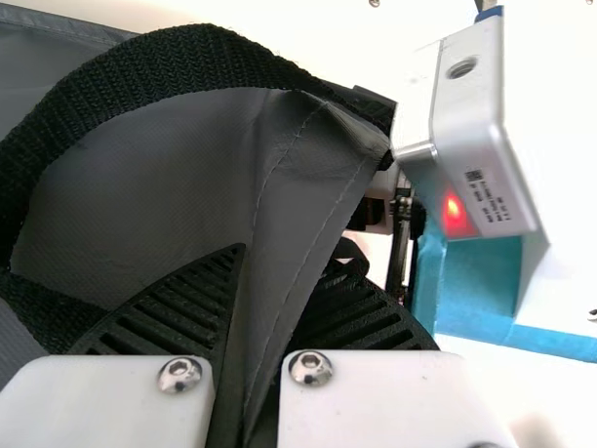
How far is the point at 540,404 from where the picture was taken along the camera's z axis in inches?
14.68

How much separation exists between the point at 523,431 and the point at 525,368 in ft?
0.188

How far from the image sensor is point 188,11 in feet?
1.201

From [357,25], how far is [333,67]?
67 millimetres

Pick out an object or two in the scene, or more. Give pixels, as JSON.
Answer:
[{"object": "bag", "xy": [290, 227]}]

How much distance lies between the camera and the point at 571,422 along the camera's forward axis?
14.85 inches

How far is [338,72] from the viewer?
1.325ft

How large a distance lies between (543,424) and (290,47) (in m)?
0.452

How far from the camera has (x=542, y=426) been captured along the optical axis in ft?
1.208

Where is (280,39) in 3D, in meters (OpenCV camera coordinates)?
(-0.019, -0.191, 0.391)

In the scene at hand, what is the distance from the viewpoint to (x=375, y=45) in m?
0.426

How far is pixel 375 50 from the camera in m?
0.424

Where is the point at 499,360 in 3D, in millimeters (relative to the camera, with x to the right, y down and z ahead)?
(197, 133, 371)

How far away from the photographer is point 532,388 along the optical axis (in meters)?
0.374
